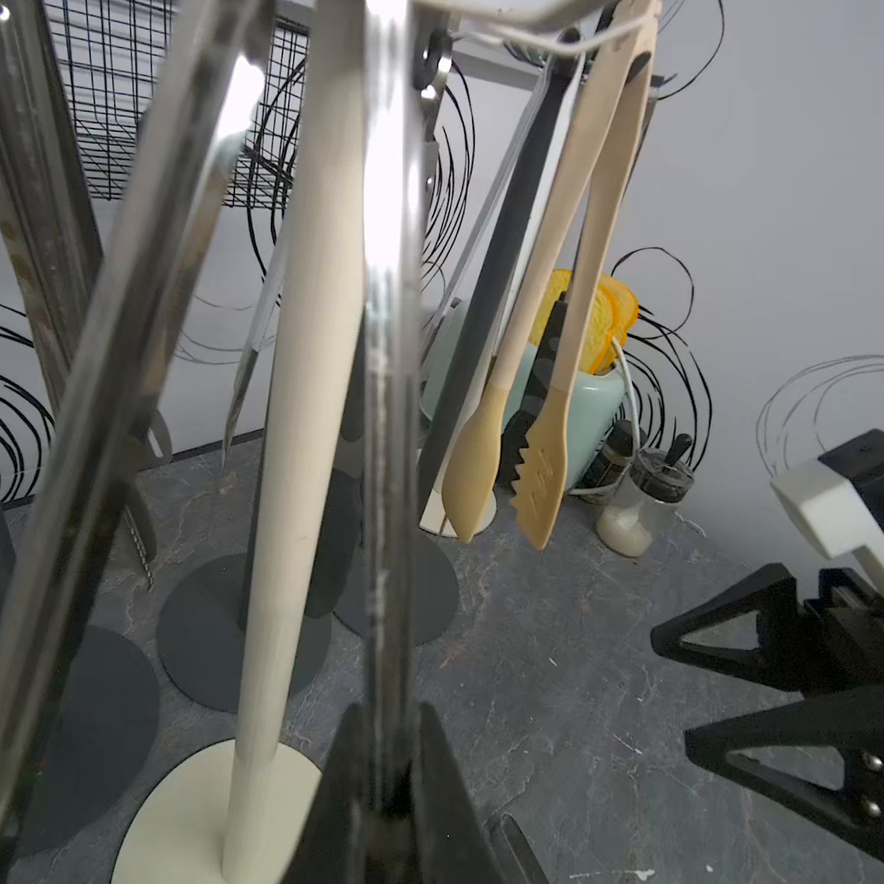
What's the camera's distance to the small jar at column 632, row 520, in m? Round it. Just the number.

0.59

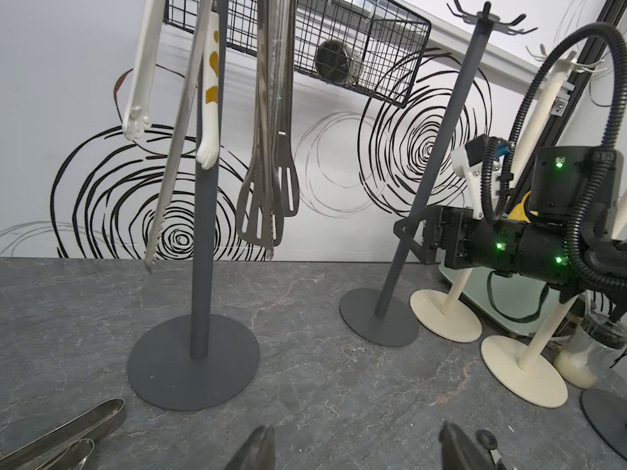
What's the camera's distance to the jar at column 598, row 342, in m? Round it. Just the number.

0.49

